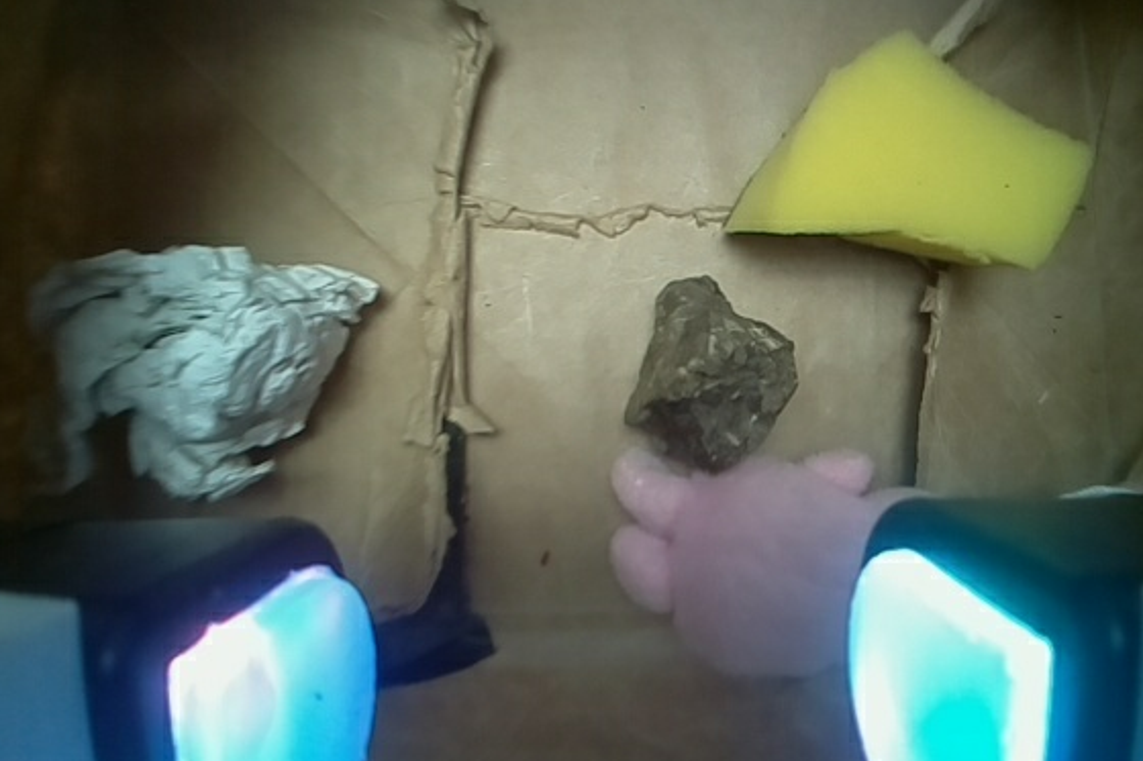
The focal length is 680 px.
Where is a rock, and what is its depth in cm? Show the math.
Pixel: (713, 372)
Opposite edges: (651, 338), (772, 428)
Span in pixels = sqrt((772 - 651)**2 + (428 - 338)**2) = 151 px
True span ~ 3.0 cm
Distance = focal length * true span / span in pixels = 680 * 3.0 / 151 = 13.5 cm
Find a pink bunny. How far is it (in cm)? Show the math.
Pixel: (754, 551)
Opposite edges: (762, 676), (765, 457)
Span in pixels = sqrt((765 - 762)**2 + (676 - 457)**2) = 219 px
True span ~ 4.2 cm
Distance = focal length * true span / span in pixels = 680 * 4.2 / 219 = 13.0 cm
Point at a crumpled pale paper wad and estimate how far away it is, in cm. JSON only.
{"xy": [199, 360], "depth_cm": 11.3}
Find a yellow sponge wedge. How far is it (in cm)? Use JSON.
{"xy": [917, 158], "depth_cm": 12.3}
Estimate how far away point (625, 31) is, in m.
0.157
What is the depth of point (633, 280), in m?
0.154
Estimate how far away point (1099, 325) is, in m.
0.158
